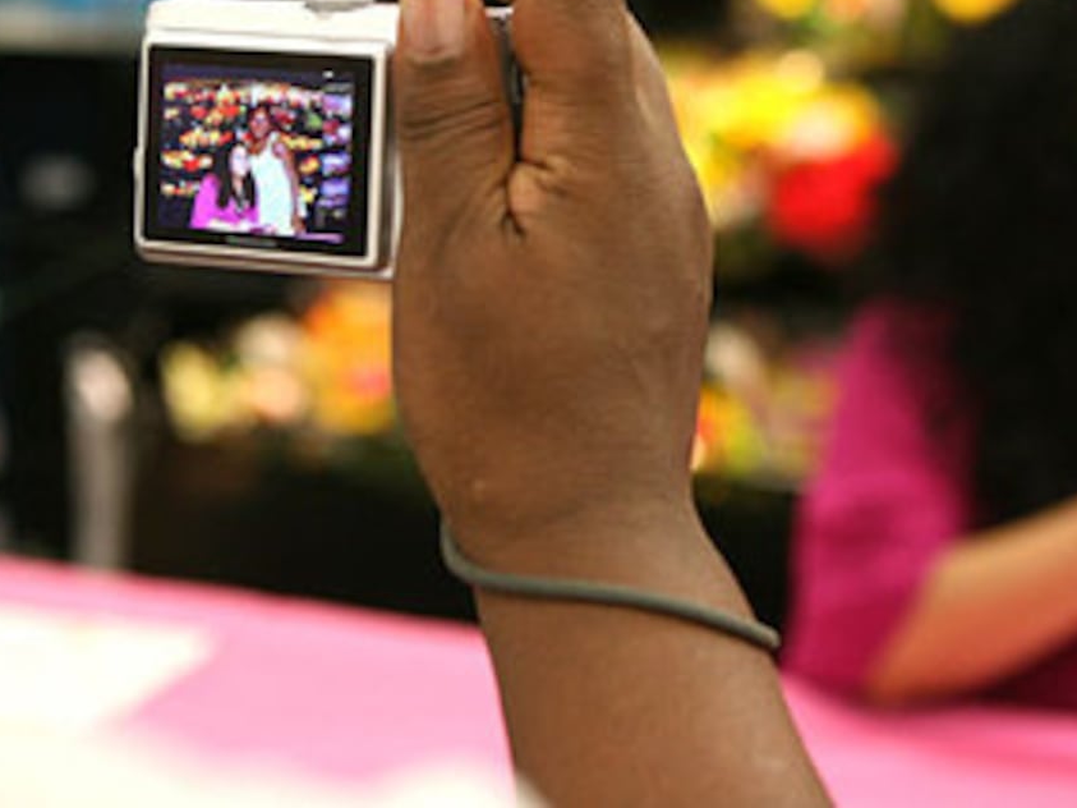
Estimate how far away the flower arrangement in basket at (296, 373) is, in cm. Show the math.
Endpoints: (159, 373), (392, 373)
Physical span ≈ 33.4 cm
Apparent span = 392 - 159 = 233 px
Focal length ≈ 2240 px
Depth = focal length · physical span / apparent span = 2240 · 33.4 / 233 = 321.1 cm
